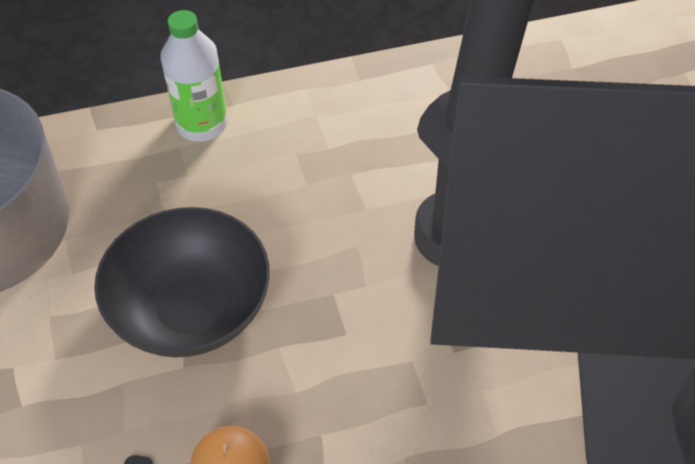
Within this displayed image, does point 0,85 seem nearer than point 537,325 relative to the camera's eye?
No

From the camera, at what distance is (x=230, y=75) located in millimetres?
2457

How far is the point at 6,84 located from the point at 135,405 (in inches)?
68.04

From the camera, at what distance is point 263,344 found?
977mm

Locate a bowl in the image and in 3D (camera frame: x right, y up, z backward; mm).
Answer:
(182, 281), at (-171, -52, -1017)

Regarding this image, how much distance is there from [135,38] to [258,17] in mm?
325

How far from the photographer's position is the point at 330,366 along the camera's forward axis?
96.1 cm

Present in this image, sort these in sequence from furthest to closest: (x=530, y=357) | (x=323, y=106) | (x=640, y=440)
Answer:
(x=323, y=106), (x=530, y=357), (x=640, y=440)

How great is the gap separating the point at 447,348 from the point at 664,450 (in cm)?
22.3

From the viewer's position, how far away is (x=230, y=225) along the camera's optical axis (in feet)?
3.310

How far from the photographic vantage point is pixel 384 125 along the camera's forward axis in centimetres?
115.1

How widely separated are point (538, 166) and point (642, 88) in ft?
0.300

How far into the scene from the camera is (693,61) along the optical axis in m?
1.209

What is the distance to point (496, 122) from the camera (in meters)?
0.632

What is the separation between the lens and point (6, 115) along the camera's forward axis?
106.0 centimetres

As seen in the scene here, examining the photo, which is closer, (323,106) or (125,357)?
(125,357)

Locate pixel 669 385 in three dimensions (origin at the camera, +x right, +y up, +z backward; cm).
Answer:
(30.7, -14.6, -93.3)

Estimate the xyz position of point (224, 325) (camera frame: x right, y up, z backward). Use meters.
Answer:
(-0.123, -0.093, -0.983)
